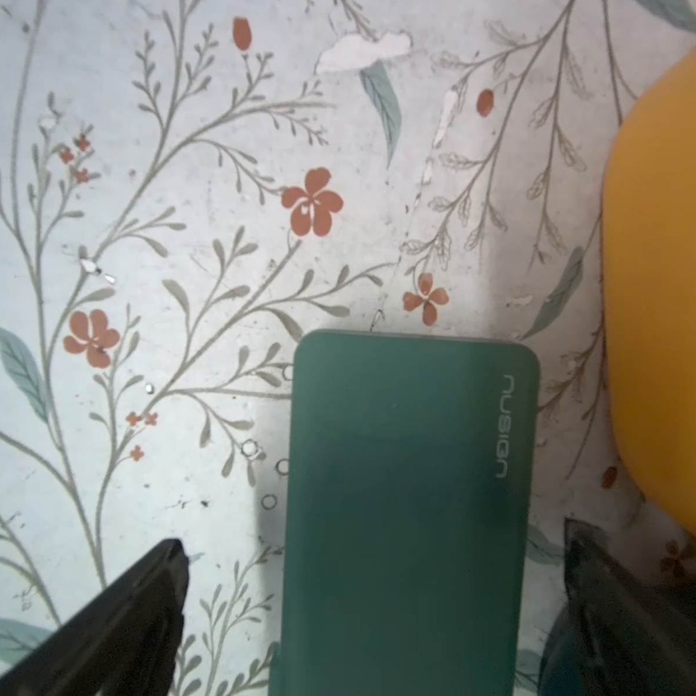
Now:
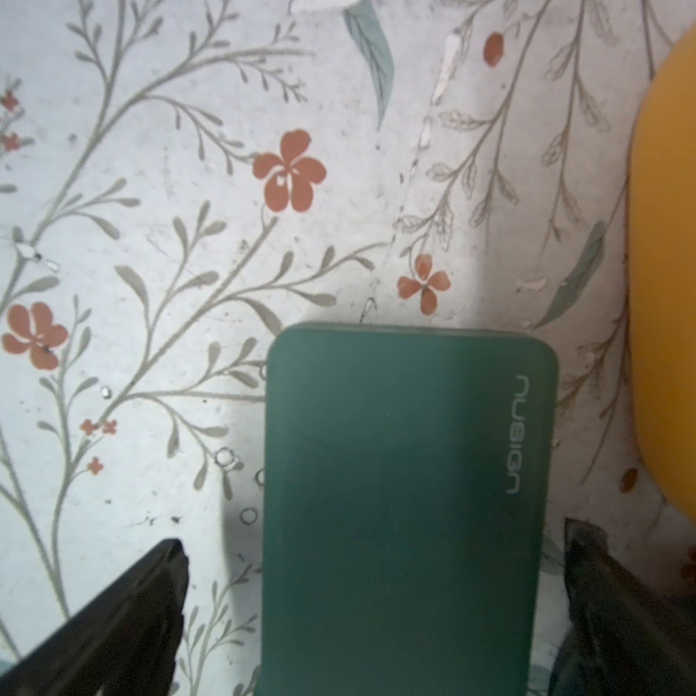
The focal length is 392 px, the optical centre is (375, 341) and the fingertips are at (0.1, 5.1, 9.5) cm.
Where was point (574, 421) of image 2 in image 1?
[559, 422]
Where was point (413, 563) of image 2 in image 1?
[415, 541]
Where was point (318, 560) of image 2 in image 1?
[334, 534]
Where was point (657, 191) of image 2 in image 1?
[624, 222]
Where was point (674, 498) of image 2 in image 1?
[648, 491]
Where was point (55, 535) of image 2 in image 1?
[98, 514]
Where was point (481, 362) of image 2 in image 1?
[473, 363]
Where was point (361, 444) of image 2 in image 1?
[371, 432]
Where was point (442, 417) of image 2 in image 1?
[441, 410]
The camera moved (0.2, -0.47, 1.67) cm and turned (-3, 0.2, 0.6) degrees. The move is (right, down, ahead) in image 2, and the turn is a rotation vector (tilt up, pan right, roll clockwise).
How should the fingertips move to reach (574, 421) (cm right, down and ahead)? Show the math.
In image 1: (559, 422)
Lens distortion: small
Without the rotation = (559, 422) rotated by (3, -0.2, -0.6) degrees = (556, 399)
Parallax in y = 399 − 421 = -22 px
Pixels from centre = 399 − 341 = 58 px
Depth = (focal length × move down − pixels from centre × move ahead) / parallax = (392 × (-0.47) − 58 × 1.67) / (-22) = (-184.24 − 96.86) / (-22) = -281.1 / (-22) = 12.8 cm
Right of the camera ≈ 6.5 cm
Down from the camera ≈ 2.4 cm
From the fingertips = (right, down, depth) − fingertips = (6.5, 2.4, 12.8) − (0.1, 5.1, 9.5) = (6.4, -2.7, 3.3) cm
Is that point where the fingertips would close? no
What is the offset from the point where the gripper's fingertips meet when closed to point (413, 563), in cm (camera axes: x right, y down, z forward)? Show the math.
In image 1: (415, 541)
Lens distortion: small
Without the rotation = (415, 541) rotated by (3, -0.2, -0.6) degrees = (415, 515)
Parallax in y = 515 − 563 = -48 px
Pixels from centre = 515 − 341 = 174 px
Depth = (focal length × move down − pixels from centre × move ahead) / parallax = (392 × (-0.47) − 174 × 1.67) / (-48) = (-184.24 − 290.58) / (-48) = -474.82 / (-48) = 9.9 cm
Right of the camera ≈ 1.0 cm
Down from the camera ≈ 5.2 cm
From the fingertips = (right, down, depth) − fingertips = (1.0, 5.2, 9.9) − (0.1, 5.1, 9.5) = (0.9, 0.1, 0.4) cm
Is that point where the fingertips would close? yes
